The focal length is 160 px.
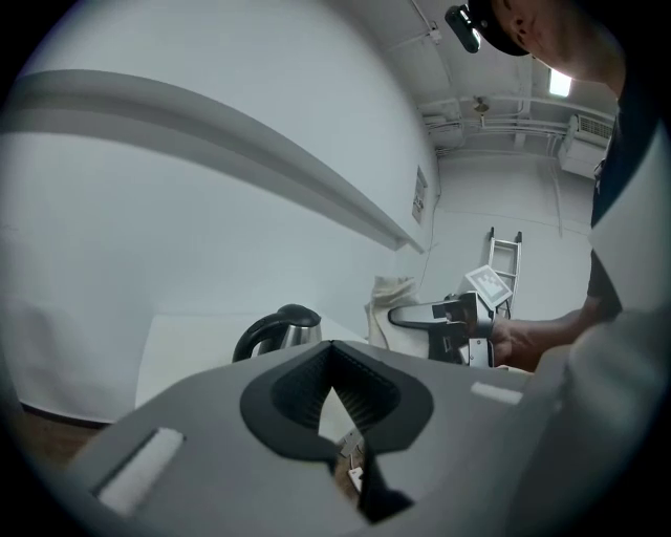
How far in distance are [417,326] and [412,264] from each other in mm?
1857

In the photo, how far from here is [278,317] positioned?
10.64 inches

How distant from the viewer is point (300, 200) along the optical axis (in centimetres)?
70.5

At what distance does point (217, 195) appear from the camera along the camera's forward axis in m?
0.462

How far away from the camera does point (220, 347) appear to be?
0.388m

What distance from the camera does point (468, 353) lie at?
15.1 cm

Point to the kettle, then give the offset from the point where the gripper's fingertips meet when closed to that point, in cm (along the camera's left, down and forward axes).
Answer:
(278, 329), offset (10.8, 5.8, 15.1)

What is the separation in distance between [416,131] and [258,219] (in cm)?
172.5

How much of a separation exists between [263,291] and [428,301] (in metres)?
1.957

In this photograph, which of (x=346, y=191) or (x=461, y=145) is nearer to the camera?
(x=346, y=191)

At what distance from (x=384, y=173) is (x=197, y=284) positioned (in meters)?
1.125

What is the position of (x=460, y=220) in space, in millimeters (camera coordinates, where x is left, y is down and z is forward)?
(-1640, -606, 1695)

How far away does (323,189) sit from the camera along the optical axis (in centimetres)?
77.7

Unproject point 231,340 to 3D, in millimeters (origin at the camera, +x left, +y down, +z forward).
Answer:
(341, 242, 441)

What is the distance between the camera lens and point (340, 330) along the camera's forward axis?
0.740 metres

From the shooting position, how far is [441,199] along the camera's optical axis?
1867 mm

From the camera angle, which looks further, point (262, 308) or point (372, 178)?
point (372, 178)

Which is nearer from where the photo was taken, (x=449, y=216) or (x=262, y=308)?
(x=262, y=308)

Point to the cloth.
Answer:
(392, 296)
